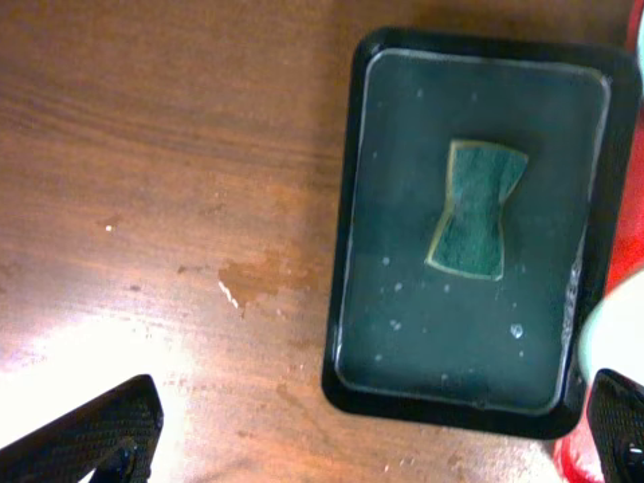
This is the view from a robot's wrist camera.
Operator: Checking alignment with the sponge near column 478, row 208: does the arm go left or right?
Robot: right
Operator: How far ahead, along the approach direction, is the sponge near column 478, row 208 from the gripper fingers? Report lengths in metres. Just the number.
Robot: 0.233
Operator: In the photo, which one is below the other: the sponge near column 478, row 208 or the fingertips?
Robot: the fingertips
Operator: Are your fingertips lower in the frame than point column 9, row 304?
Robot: yes
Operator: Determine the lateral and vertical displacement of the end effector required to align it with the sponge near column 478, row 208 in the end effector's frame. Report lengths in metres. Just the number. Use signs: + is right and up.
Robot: [0.074, -0.049]
